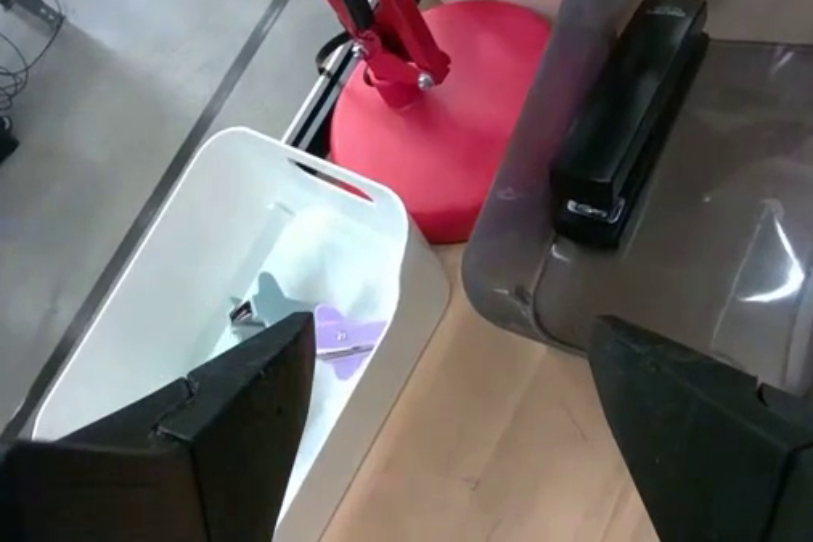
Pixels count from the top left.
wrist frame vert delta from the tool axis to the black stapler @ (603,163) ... Up: 2cm
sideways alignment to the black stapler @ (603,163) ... Right: 7cm
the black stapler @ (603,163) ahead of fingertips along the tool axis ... 12cm
